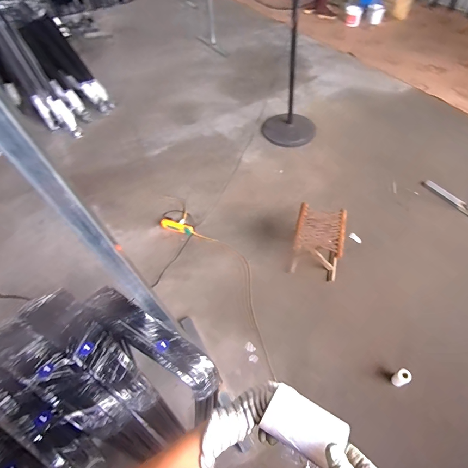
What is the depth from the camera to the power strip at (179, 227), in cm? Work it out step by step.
Edges: (159, 222), (195, 232)
Physical span across the line of sight ≈ 22.0 cm
Span in pixels = sqrt((195 - 159)^2 + (232 - 222)^2) = 37 px
Focal length ≈ 300 px
Depth = focal length * physical span / span in pixels = 300 * 22.0 / 37 = 178.4 cm
